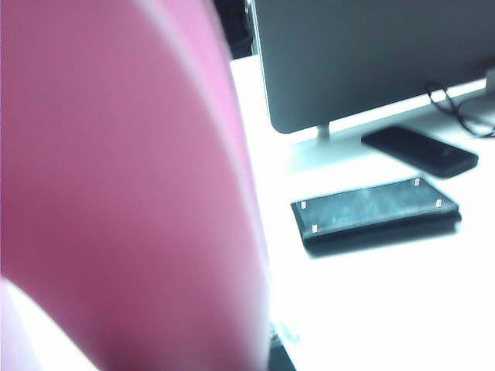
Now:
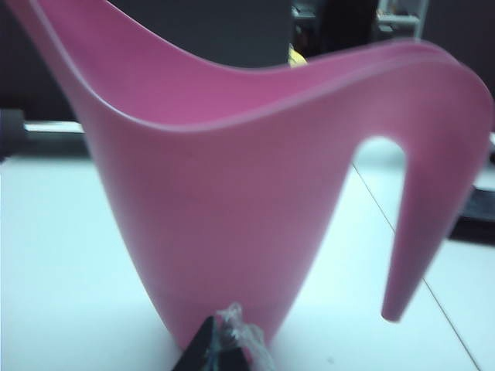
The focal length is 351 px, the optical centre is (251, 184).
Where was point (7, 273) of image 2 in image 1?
out of view
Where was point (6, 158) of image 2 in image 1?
out of view
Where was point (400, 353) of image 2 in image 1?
out of view
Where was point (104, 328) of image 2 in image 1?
out of view
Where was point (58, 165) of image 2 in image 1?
out of view
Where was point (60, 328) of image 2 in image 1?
out of view
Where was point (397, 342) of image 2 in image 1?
out of view
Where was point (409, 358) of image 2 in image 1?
out of view
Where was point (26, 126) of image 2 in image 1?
out of view
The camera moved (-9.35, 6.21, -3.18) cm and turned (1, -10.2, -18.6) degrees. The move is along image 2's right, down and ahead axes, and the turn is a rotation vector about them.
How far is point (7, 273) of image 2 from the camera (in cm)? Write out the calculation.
Same point in image 1: out of view, so can't triangulate
Depth ≈ 32.2 cm
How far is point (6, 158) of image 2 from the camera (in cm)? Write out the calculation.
Same point in image 1: out of view, so can't triangulate
Depth ≈ 52.6 cm
